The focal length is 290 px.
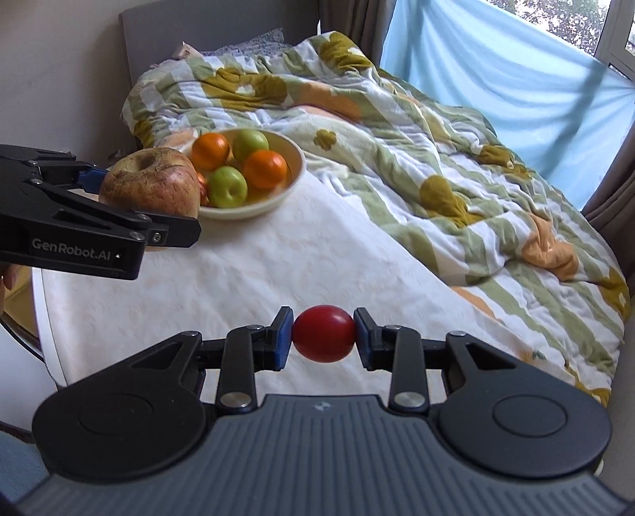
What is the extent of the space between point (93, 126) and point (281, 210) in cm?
118.2

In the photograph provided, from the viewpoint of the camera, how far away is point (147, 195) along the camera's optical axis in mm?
134

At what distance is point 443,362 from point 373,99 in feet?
2.962

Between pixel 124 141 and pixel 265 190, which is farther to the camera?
pixel 124 141

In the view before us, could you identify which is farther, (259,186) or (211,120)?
(211,120)

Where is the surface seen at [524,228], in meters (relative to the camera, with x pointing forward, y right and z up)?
(0.608, 0.505, 0.039)

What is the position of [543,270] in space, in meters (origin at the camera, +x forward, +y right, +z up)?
(0.604, 0.575, -0.069)

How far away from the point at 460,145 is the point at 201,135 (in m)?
0.842

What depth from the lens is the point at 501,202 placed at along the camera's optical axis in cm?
72.5

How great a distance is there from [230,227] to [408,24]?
1495 mm

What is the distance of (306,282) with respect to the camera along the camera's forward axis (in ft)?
1.015

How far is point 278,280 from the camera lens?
1.008 feet

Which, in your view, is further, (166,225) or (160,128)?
(160,128)

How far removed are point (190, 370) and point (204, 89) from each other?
104.2 cm

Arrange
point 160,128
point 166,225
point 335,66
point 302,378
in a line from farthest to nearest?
point 335,66 > point 160,128 > point 302,378 > point 166,225

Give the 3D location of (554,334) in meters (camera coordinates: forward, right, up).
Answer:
(0.477, 0.515, -0.200)

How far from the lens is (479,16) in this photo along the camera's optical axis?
2.926ft

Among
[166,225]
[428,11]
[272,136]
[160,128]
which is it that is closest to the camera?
[166,225]

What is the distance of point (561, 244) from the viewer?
62.6 centimetres

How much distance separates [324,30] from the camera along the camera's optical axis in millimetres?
1350

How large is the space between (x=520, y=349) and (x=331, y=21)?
167.4cm

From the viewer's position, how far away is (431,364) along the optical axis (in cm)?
8.9

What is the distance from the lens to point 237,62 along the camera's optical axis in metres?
0.954
